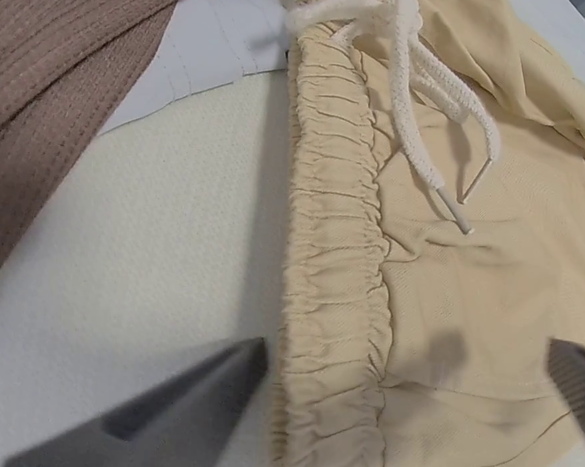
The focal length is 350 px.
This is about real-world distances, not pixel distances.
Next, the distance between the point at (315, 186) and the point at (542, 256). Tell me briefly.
Somewhere around 14.2 centimetres.
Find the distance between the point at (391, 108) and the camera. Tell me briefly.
Roughly 11.9 centimetres from the viewpoint.
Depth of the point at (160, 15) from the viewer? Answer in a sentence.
That's 9.0 centimetres.
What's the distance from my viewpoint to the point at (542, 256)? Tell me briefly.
Somewhere near 15.8 centimetres.
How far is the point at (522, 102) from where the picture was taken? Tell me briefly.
Close to 15.6 centimetres.
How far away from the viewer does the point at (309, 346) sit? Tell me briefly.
Roughly 8.9 centimetres.
